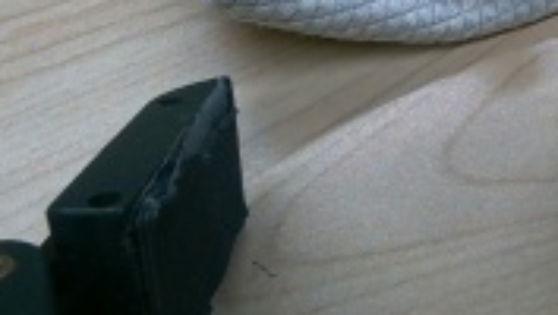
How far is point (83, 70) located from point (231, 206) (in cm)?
4.3

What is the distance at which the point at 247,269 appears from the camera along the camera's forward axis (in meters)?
0.104

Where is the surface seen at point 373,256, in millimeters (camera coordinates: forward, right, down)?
(101, 14, 15)

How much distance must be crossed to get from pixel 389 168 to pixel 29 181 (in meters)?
0.056

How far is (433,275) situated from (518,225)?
1.5 centimetres

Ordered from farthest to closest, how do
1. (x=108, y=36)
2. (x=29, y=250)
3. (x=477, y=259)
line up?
(x=108, y=36)
(x=477, y=259)
(x=29, y=250)

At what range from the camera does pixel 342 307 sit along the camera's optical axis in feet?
0.324

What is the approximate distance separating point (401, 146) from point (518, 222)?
2.2 cm

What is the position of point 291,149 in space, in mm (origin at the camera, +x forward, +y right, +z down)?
(111, 2, -1)

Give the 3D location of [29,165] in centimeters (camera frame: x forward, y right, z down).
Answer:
(11.7, -3.8, 0.1)

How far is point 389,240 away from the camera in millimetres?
102

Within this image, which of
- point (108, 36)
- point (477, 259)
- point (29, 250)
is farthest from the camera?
point (108, 36)

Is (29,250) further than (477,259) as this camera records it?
No

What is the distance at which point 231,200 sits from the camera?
95mm

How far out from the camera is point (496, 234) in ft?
0.325

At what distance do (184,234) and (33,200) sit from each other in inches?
1.80

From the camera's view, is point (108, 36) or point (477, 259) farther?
point (108, 36)

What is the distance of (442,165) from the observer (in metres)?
0.105

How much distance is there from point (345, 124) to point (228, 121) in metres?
0.027

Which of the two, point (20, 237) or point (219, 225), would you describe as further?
point (20, 237)

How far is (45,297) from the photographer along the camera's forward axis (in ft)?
0.216

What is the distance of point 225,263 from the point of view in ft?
0.309

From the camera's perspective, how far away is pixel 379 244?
102mm
